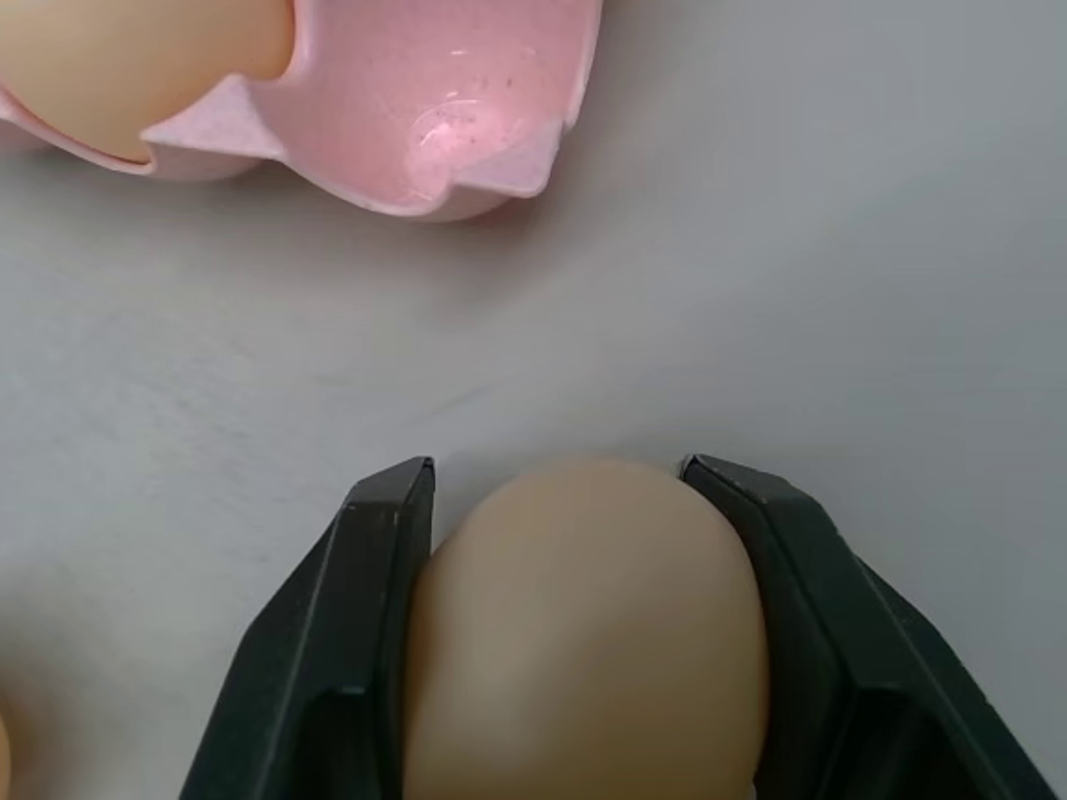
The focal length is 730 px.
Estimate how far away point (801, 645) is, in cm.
6.8
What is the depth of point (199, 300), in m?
0.12
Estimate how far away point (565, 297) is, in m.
0.11
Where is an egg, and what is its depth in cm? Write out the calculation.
Position in the image: (588, 693)
Edges: (408, 662), (765, 662)
Apparent size = 765 - 408 = 357 px
Physical size ≈ 3.5 cm
Depth = focal length · physical size / apparent size = 730 · 3.5 / 357 = 7.2 cm
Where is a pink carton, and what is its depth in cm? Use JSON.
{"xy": [426, 110], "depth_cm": 11.7}
